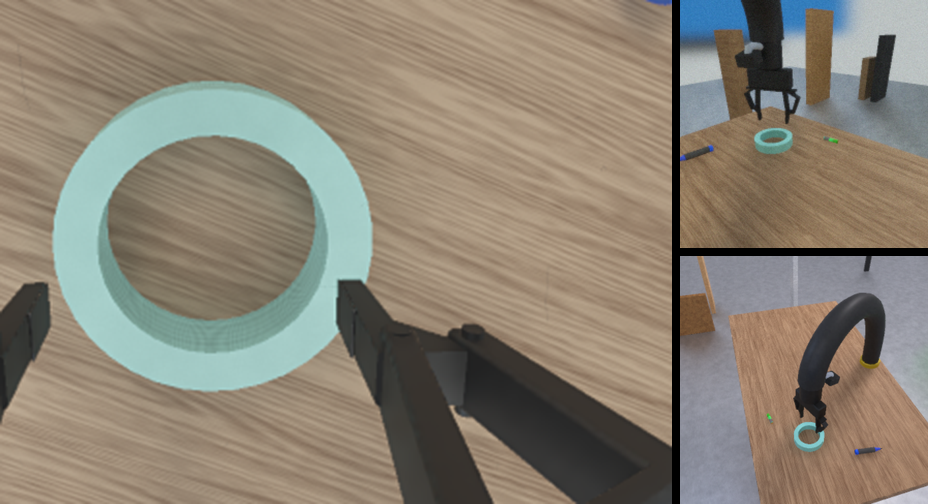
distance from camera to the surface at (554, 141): 0.25 m
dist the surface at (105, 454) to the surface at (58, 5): 0.17 m
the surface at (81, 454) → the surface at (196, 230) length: 0.10 m
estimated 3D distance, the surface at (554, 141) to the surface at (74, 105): 0.17 m
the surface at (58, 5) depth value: 0.20 m
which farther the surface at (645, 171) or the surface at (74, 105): the surface at (645, 171)
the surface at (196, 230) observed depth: 0.24 m
